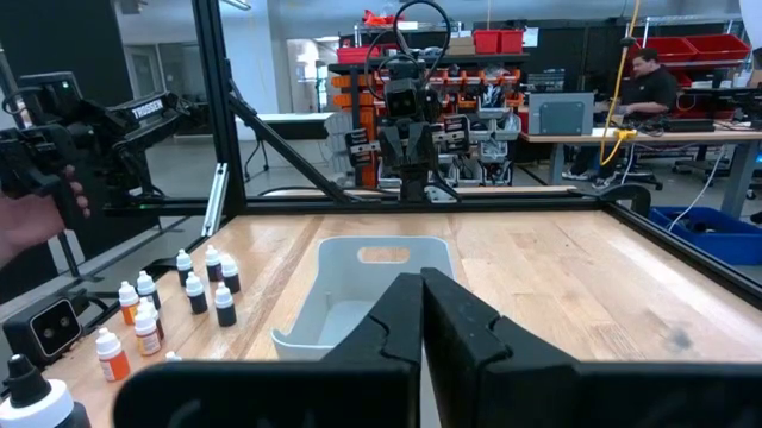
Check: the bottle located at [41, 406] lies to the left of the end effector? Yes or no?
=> Yes
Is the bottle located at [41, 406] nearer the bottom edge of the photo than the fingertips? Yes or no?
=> Yes
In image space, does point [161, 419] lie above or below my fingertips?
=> Below
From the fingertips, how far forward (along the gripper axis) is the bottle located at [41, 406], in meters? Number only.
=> 0.065
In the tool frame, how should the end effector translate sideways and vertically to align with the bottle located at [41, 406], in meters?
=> 0.197 to the left, 0.116 down
